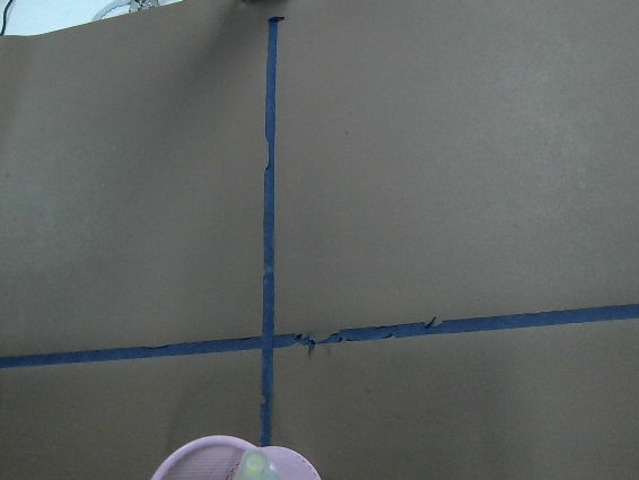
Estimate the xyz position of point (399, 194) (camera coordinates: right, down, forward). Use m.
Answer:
(0.067, -0.038, 0.438)

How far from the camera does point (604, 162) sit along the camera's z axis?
1.319 ft

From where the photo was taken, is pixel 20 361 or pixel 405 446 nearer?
pixel 405 446

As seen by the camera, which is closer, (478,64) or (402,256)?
(402,256)

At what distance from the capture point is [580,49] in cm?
44.5

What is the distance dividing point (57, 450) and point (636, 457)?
429 mm

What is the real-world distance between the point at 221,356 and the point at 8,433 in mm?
199

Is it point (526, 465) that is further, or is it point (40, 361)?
point (40, 361)

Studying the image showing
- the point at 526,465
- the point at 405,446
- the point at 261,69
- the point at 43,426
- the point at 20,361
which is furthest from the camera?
the point at 261,69

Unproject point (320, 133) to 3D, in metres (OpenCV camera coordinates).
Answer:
(0.001, -0.098, 0.482)

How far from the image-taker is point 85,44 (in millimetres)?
616

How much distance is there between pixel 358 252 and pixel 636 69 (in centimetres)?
27.6

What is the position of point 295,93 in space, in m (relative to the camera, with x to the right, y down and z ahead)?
(-0.023, -0.143, 0.508)

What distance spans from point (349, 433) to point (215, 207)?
0.231m

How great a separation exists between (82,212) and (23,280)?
0.084 m

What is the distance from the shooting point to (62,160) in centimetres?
55.5

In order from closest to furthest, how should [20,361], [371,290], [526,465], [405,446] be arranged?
[526,465]
[405,446]
[371,290]
[20,361]

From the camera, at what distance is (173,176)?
19.98 inches

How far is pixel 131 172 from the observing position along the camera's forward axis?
0.524 m

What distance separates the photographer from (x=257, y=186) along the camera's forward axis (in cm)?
47.8

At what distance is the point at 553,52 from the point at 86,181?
46.1cm

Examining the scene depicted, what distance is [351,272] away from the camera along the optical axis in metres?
0.422

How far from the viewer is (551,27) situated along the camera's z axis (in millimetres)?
461
